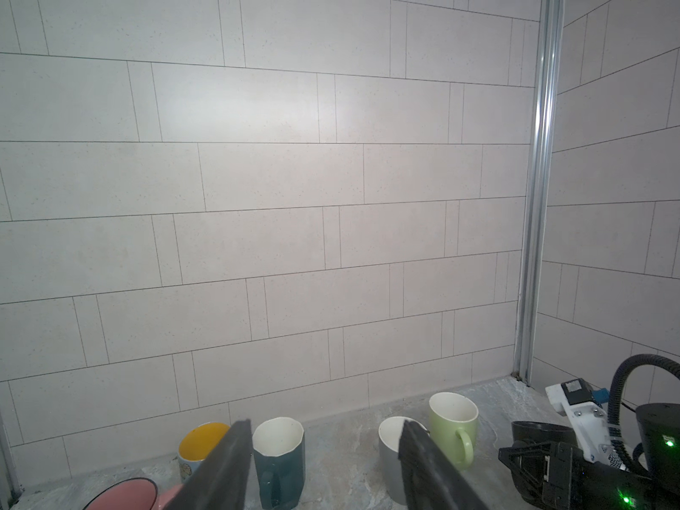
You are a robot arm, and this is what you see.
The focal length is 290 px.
point (x=485, y=404) distance from lens (inches): 27.1
viewer distance to point (x=650, y=373) (inches): 23.0
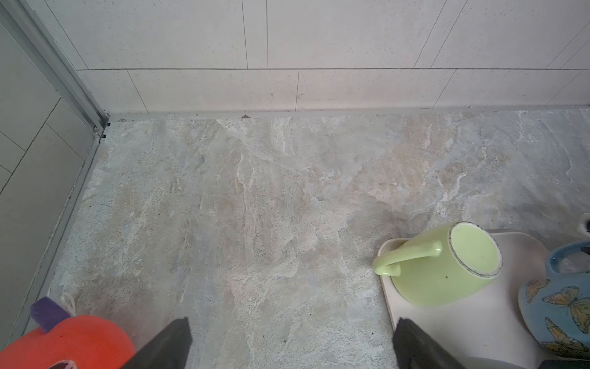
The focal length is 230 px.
point (x=121, y=144) distance from lens (inches): 16.1
viewer distance to point (x=344, y=186) (inches): 15.8
